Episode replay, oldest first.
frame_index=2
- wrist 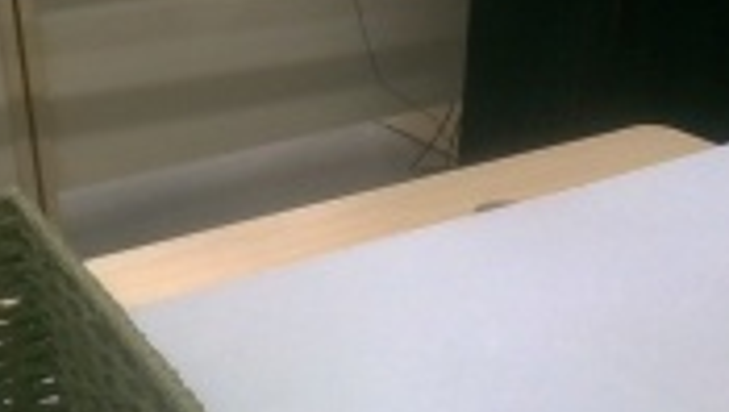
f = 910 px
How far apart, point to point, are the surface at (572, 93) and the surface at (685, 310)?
Roughly 3.5 ft.
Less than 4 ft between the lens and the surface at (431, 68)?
No.
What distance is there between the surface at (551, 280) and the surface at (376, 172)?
Best guess: 4.7 ft.
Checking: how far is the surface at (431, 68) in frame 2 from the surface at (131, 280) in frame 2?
approx 5.1 ft
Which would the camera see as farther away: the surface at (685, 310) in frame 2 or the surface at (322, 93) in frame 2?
The surface at (322, 93) in frame 2.
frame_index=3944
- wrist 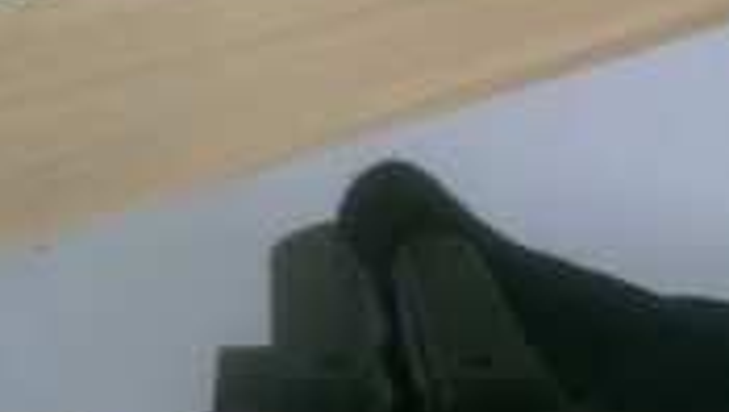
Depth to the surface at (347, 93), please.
Roughly 1.0 ft from the viewpoint.
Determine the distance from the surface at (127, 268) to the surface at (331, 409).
My estimate is 0.6 ft.
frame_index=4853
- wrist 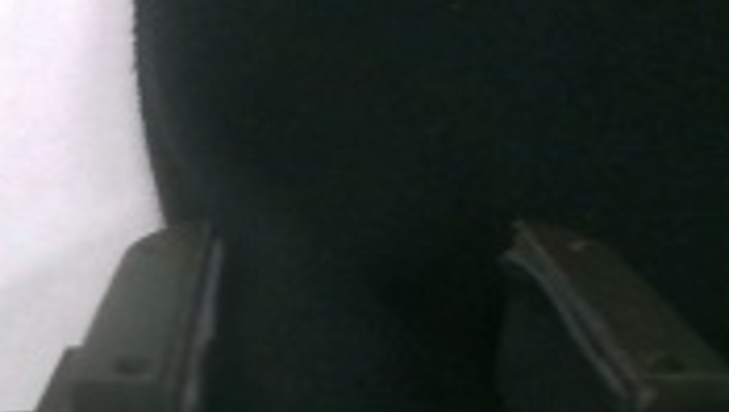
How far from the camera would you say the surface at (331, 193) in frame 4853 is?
0.4 ft.
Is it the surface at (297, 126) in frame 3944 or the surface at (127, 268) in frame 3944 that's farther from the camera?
The surface at (297, 126) in frame 3944, I'd say.
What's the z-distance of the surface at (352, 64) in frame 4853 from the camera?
0.4 ft from the camera.
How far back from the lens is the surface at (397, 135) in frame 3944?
0.9 ft.
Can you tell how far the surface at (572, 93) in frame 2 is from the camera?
5.1 ft from the camera.
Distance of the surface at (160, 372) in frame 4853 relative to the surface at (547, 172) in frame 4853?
They're about 0.2 ft apart.
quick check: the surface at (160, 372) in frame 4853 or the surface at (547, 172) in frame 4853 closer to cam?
Should be the surface at (160, 372) in frame 4853.
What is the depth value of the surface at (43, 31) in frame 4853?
About 0.4 ft.
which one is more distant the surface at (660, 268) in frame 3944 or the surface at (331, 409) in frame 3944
The surface at (660, 268) in frame 3944 is farther.
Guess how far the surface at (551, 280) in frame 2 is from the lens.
It's 1.8 ft away.
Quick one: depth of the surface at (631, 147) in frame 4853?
0.4 ft, roughly.
